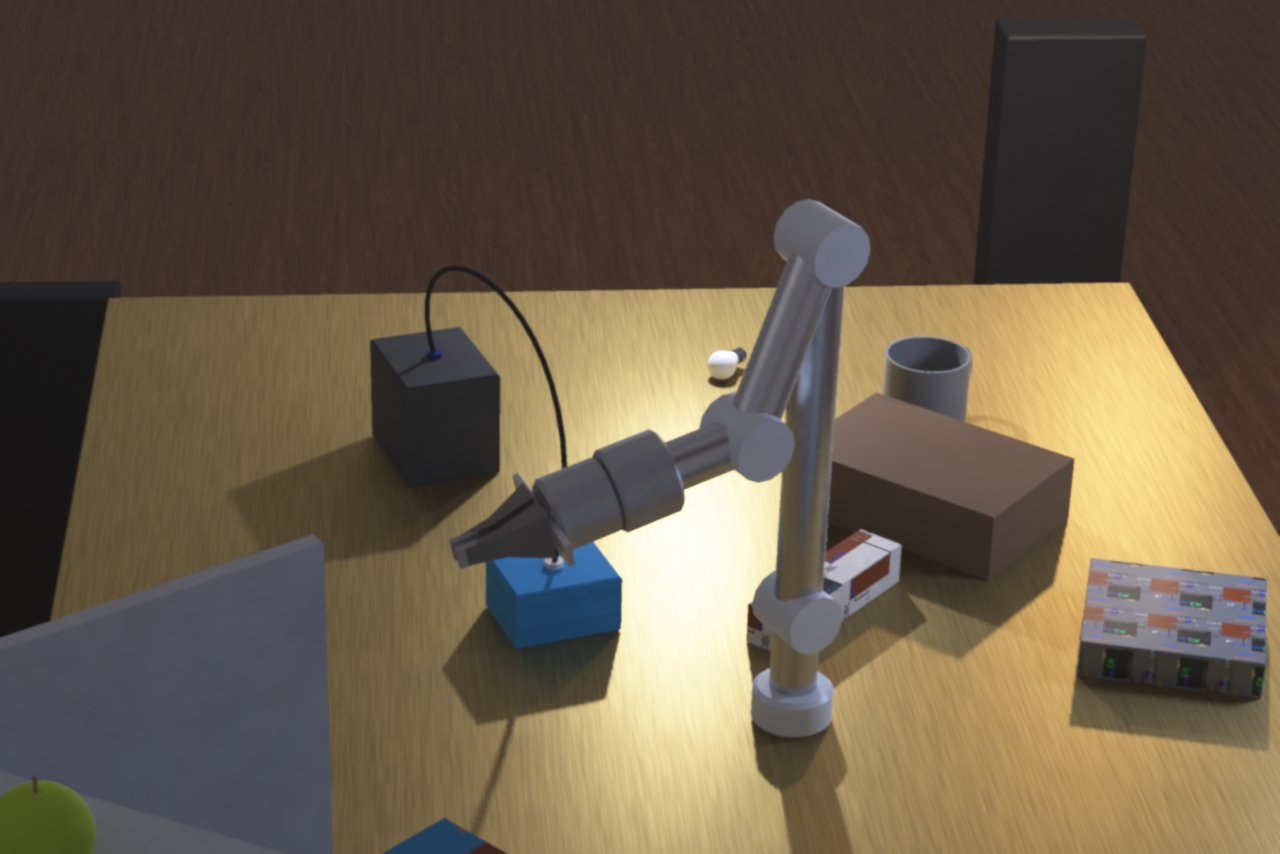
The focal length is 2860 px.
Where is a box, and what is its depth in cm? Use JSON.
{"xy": [1174, 628], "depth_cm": 255.8}
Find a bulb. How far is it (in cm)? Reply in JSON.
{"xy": [726, 362], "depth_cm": 305.4}
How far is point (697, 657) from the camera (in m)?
2.564
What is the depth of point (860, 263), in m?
2.269
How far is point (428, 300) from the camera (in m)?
2.780
